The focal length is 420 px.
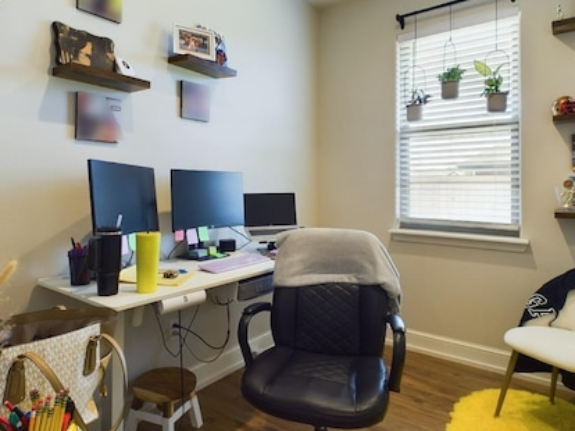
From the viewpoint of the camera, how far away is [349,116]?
11.6 ft

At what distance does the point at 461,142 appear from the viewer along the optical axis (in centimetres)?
304

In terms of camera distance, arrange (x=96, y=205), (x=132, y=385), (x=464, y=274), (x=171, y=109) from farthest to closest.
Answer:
(x=464, y=274)
(x=171, y=109)
(x=132, y=385)
(x=96, y=205)

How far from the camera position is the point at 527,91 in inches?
110

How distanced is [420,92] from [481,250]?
121 cm

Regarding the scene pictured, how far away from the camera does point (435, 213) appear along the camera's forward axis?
3.14 meters

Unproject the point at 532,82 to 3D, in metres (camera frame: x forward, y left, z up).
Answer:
(2.77, -1.51, 0.81)

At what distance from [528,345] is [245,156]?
198 centimetres

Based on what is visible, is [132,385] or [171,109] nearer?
[132,385]

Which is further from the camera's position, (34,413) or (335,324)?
(335,324)

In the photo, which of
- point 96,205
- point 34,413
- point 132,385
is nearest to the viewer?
point 34,413

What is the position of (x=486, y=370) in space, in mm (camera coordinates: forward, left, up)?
(2809, -1325, -1040)

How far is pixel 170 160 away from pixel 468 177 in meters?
2.01

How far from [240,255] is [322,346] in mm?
827

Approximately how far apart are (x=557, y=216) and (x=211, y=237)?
2085 millimetres

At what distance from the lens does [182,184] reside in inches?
87.1

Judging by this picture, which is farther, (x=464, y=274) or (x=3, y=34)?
(x=464, y=274)

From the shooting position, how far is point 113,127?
6.85 ft

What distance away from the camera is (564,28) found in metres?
2.61

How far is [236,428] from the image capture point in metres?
2.05

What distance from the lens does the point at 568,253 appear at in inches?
104

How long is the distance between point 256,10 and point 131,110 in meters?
1.34

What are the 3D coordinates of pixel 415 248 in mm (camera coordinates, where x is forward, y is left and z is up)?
(3181, -949, -253)
